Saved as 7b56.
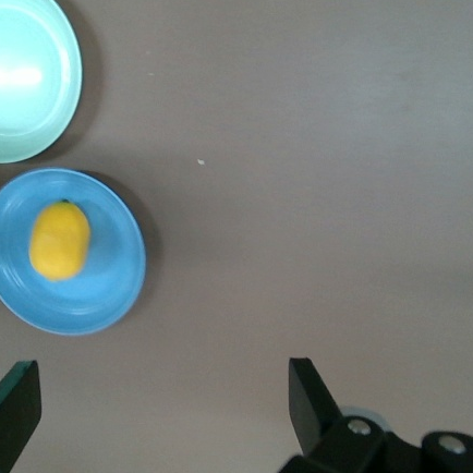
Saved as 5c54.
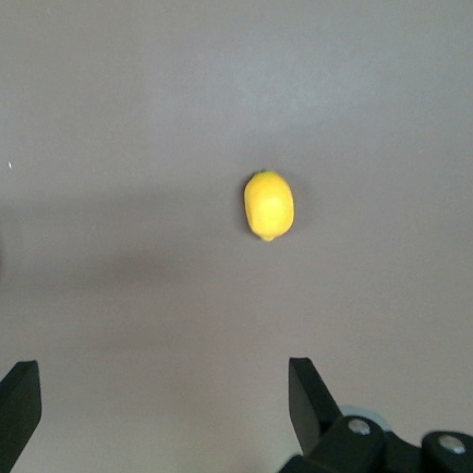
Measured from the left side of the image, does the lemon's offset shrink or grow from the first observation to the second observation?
grow
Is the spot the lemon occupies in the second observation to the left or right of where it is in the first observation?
right
